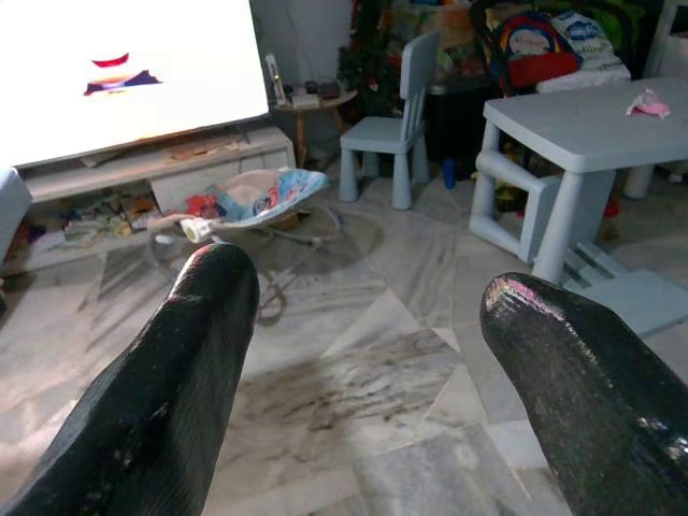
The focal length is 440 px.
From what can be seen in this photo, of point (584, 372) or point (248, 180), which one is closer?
point (584, 372)

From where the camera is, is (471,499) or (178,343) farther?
(471,499)

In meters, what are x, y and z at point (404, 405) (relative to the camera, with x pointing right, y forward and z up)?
(0.139, 1.053, -0.352)

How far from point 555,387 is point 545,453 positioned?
0.048 ft

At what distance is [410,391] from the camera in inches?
42.62

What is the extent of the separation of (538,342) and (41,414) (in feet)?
4.451

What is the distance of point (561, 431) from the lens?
75mm

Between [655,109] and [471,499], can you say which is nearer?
[471,499]

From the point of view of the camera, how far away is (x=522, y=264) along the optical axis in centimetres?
143.1

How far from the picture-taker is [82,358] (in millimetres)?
1254

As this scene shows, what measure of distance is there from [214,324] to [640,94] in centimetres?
171.1

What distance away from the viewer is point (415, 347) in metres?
1.193

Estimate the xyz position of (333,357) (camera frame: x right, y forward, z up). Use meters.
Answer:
(-0.034, 1.192, -0.267)

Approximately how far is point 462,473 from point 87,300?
4.152ft

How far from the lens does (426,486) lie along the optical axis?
0.903 meters

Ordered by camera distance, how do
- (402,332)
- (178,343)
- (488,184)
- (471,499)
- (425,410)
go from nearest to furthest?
(178,343) → (471,499) → (425,410) → (402,332) → (488,184)

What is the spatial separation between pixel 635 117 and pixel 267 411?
1.275 m

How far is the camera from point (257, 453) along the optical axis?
0.985 m

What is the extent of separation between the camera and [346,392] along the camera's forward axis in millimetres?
1094

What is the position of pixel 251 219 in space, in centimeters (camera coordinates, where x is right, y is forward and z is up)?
(-25.1, 116.6, 10.2)

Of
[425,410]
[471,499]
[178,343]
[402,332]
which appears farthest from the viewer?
[402,332]

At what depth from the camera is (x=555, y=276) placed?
1.249m

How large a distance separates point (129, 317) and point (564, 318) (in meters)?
1.492
